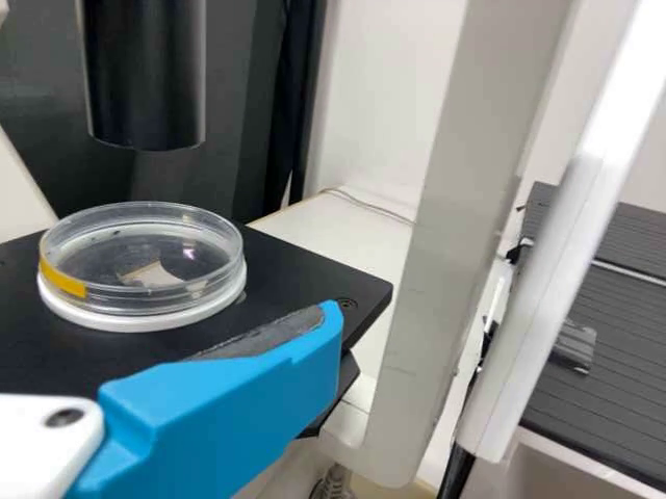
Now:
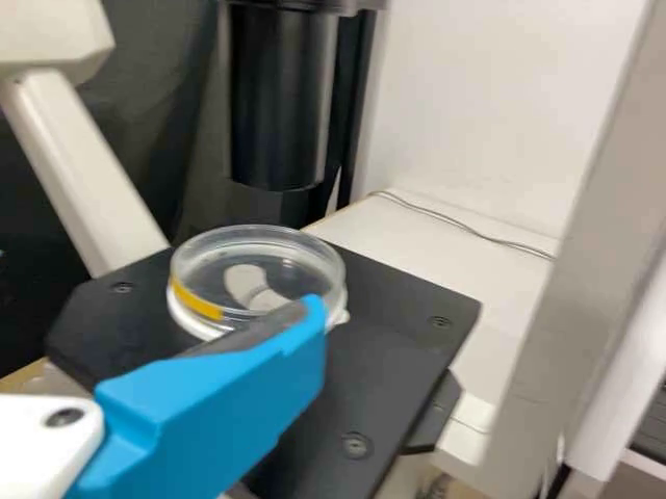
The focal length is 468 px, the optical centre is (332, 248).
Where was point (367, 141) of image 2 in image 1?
[319, 139]
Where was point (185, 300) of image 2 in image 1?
[50, 276]
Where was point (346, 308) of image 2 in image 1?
[243, 288]
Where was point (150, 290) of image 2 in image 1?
[21, 268]
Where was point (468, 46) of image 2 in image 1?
[416, 45]
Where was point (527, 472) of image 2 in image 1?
[406, 451]
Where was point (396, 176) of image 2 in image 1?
[347, 174]
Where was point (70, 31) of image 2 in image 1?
out of view
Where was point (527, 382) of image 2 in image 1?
[399, 351]
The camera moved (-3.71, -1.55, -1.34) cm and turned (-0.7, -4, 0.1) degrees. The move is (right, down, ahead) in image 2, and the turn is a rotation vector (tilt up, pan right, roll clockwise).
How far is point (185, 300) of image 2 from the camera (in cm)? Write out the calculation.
Same point in image 1: (50, 276)
Lens distortion: small
Corrected for the turn = (50, 276) rotated by (0.7, 4, -0.1) degrees = (93, 270)
Parallax in x = 93 - 185 = -92 px
Pixels from centre = 93 - 332 = -239 px
Depth = (focal length * move right - pixels from centre * move ahead) / parallax = (468 * (-3.71) - (-239) * (-1.34)) / (-92) = (-1736.28 - 320.26) / (-92) = -2056.54 / (-92) = 22.4 cm
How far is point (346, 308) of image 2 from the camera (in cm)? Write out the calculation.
Same point in image 1: (243, 288)
Lens distortion: small
Corrected for the turn = (243, 288) rotated by (0.7, 4, -0.1) degrees = (277, 282)
Parallax in x = 277 - 346 = -69 px
Pixels from centre = 277 - 332 = -55 px
Depth = (focal length * move right - pixels from centre * move ahead) / parallax = (468 * (-3.71) - (-55) * (-1.34)) / (-69) = (-1736.28 - 73.7) / (-69) = -1809.98 / (-69) = 26.2 cm
